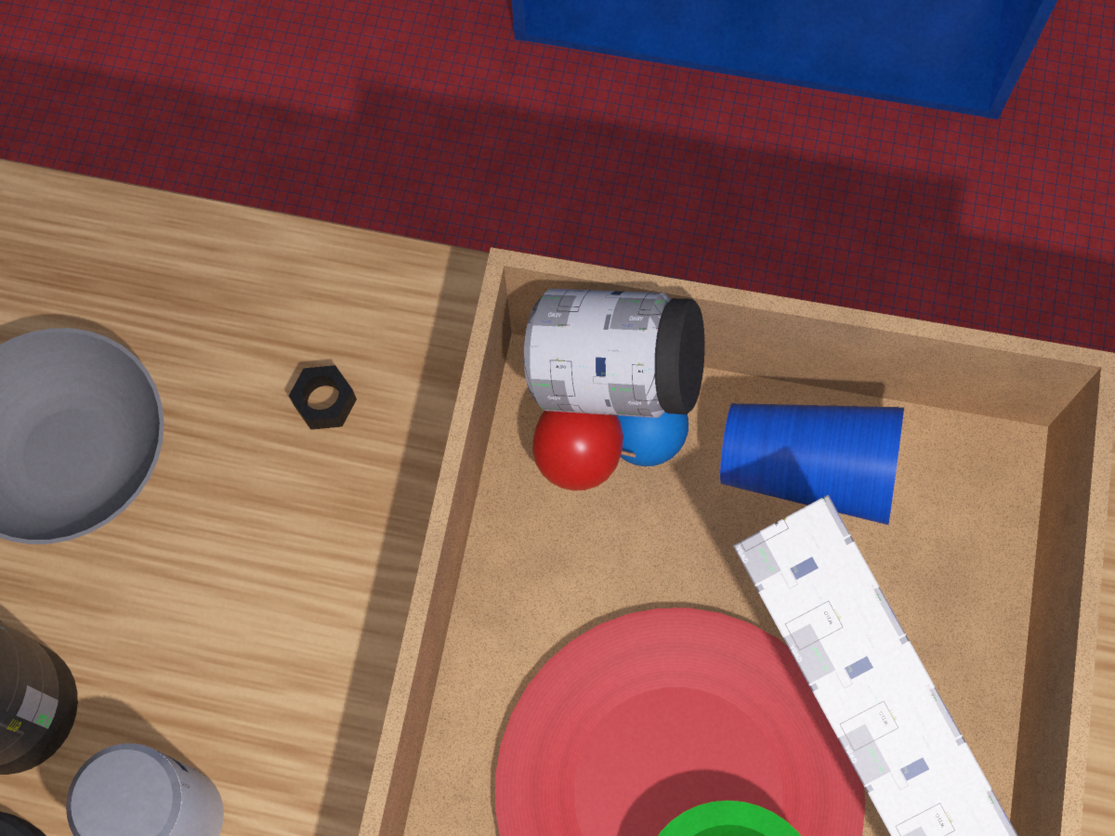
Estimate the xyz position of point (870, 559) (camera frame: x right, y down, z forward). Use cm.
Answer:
(21.0, 9.5, 105.9)

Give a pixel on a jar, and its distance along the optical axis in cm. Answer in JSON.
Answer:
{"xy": [614, 353], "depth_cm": 94.1}

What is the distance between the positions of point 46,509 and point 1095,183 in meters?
1.470

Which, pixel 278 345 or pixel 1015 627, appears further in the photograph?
pixel 278 345

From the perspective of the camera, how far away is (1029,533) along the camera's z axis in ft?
3.489

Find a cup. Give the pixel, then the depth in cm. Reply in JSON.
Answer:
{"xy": [815, 454], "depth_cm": 97.3}

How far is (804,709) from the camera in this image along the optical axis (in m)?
1.015

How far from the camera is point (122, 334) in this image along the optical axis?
44.18 inches

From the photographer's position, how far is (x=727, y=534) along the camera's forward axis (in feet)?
3.498

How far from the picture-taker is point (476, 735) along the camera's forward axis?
1.025 metres

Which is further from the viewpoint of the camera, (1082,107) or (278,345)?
(1082,107)

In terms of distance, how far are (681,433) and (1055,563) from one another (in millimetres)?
253

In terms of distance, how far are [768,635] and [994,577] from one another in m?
0.162

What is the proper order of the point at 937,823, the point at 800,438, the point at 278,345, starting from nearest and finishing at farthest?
1. the point at 937,823
2. the point at 800,438
3. the point at 278,345

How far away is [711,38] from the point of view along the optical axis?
2.100 m

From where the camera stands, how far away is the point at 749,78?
6.882ft

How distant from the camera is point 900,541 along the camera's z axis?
106.3 centimetres

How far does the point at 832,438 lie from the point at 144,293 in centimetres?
50.4

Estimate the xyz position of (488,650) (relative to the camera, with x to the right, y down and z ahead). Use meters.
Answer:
(-0.046, 0.154, 1.043)
